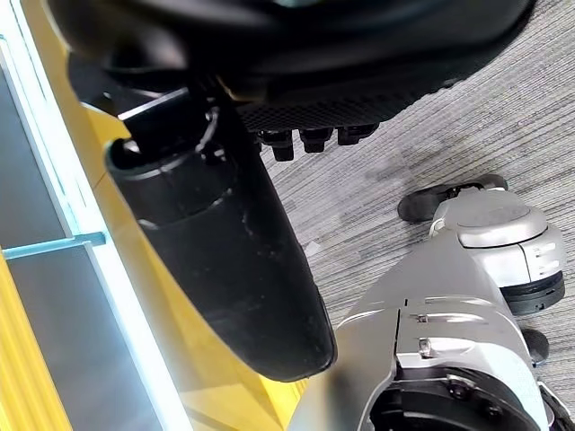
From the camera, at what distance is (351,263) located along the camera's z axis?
0.698 meters

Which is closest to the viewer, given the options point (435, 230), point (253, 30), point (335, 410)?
point (253, 30)

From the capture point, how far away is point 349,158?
2.174 ft

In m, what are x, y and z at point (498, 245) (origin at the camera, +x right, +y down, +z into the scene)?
(0.193, 0.020, 0.249)

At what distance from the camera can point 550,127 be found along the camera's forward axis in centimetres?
48.1

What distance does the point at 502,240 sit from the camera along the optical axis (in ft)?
0.811

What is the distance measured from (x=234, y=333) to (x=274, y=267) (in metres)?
0.024

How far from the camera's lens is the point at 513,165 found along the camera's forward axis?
0.511m

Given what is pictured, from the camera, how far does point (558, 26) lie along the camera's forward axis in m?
0.458

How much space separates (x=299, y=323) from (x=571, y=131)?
655 millimetres

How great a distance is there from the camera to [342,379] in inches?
4.98

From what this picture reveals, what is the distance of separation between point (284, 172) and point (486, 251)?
1.917 feet

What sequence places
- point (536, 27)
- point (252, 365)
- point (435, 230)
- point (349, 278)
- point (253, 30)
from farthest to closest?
point (349, 278) → point (536, 27) → point (435, 230) → point (252, 365) → point (253, 30)

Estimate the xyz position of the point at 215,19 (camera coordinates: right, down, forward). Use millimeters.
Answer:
(-11, -32, 42)

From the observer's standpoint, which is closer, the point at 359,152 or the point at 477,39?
the point at 477,39

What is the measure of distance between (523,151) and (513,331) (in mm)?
523

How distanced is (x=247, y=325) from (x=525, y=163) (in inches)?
25.16

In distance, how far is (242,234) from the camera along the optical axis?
0.197 ft

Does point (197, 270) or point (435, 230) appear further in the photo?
point (435, 230)

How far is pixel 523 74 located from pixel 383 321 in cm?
60.2

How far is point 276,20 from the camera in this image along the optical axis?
4.2 cm

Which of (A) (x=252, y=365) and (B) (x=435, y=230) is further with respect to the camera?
(B) (x=435, y=230)

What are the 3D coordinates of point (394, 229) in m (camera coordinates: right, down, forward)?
(0.249, 0.013, 0.627)
